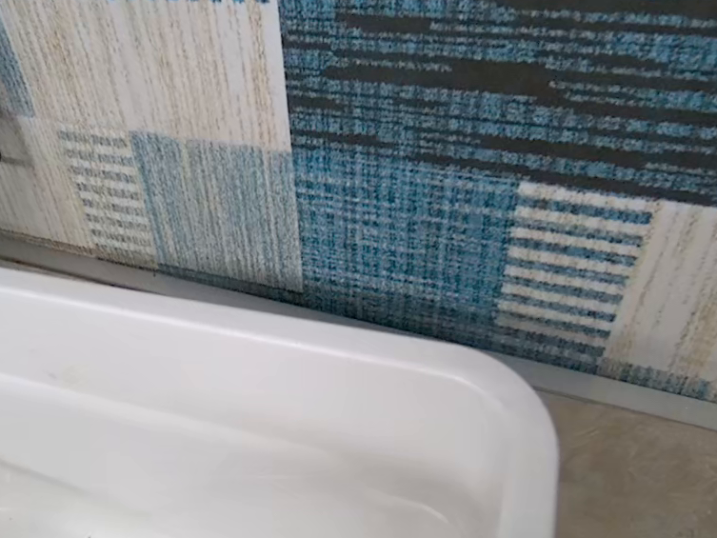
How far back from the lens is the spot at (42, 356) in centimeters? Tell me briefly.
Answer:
25.5 cm or so.
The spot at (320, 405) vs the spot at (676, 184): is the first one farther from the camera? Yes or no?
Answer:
no
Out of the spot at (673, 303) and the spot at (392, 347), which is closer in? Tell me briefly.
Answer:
Going with the spot at (392, 347).
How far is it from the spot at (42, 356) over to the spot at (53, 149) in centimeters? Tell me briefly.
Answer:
Estimated: 29.0 cm.
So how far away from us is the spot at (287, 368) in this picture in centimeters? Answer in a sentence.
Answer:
It's 21.6 cm away.
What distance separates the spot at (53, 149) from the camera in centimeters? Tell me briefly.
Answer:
About 49.6 cm from the camera.
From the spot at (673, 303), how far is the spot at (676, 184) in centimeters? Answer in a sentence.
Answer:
That's roughly 7.3 cm.
